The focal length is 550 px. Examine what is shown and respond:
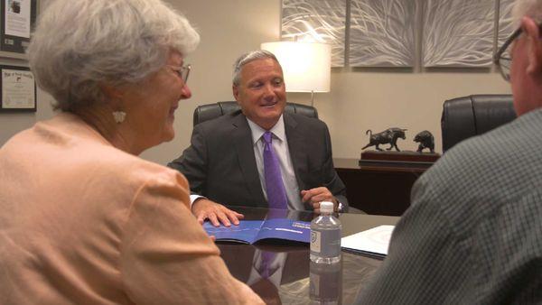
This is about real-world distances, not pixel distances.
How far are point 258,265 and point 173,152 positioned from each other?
304 cm

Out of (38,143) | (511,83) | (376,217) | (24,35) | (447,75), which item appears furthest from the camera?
(447,75)

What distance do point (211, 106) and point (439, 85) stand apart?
1.76 m

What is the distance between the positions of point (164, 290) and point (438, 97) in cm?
331

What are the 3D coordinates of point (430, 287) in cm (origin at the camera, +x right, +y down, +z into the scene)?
(19, 16, 66)

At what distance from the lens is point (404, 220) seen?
0.69 meters

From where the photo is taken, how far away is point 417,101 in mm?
3875

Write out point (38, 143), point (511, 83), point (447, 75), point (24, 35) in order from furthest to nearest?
point (447, 75), point (24, 35), point (38, 143), point (511, 83)

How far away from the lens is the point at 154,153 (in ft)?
14.4

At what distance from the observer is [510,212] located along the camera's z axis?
0.60m

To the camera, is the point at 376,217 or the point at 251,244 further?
the point at 376,217

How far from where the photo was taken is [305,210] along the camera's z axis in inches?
92.6

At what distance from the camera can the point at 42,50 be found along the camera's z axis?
41.1 inches

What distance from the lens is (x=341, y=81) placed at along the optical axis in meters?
3.98

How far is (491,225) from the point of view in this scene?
608 mm

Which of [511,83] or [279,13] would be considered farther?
[279,13]

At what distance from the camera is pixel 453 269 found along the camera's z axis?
0.64 metres

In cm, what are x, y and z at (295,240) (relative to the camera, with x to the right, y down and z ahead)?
(7, 26, 162)

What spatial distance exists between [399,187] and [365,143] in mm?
686

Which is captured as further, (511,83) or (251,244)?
(251,244)

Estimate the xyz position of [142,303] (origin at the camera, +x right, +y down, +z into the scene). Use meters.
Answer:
(-0.20, 0.24, 0.87)

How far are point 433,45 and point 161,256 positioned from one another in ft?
10.9

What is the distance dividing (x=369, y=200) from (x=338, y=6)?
1428 millimetres
